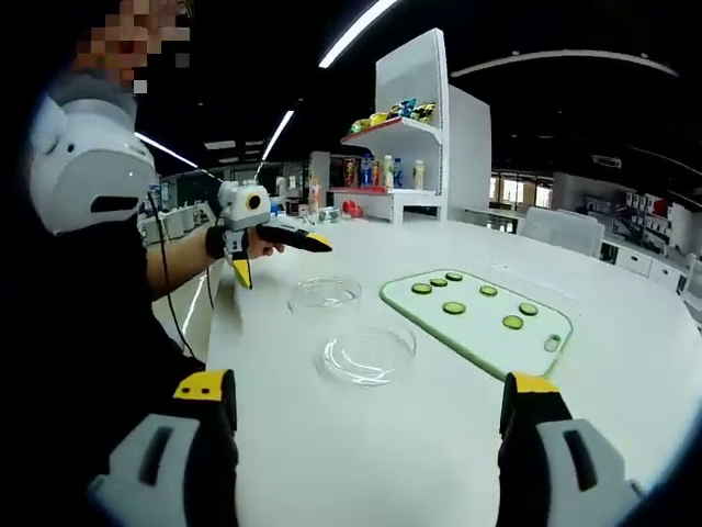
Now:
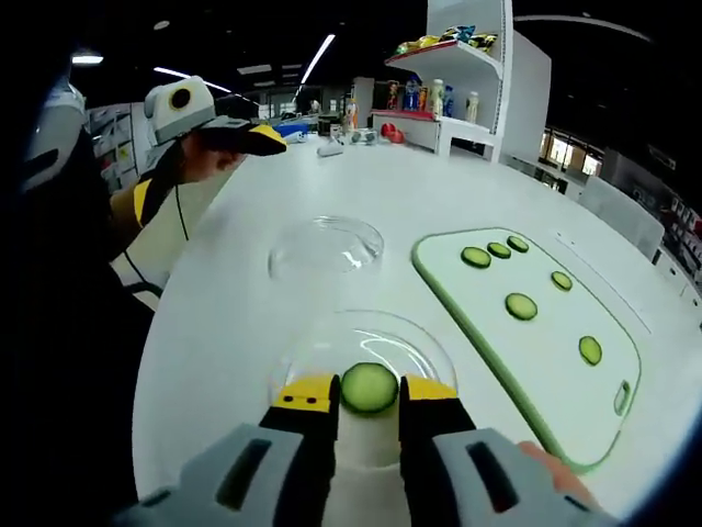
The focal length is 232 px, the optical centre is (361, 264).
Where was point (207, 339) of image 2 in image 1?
[261, 347]
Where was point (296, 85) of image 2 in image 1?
[258, 161]
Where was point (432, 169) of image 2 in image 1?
[389, 236]
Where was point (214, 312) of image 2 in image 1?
[260, 334]
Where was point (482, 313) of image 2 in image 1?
[426, 314]
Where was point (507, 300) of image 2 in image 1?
[443, 306]
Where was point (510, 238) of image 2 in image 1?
[447, 274]
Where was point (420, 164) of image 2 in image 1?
[379, 233]
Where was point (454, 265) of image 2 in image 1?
[407, 294]
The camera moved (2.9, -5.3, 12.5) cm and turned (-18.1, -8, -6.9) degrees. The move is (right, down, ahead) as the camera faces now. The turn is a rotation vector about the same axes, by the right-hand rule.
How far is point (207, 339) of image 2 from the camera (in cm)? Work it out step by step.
Same point in image 1: (261, 347)
Lens distortion: too large to triangulate
Depth: about 13.8 cm
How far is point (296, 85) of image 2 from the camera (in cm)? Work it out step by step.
Same point in image 1: (258, 161)
Lens distortion: too large to triangulate
Depth: about 473.1 cm
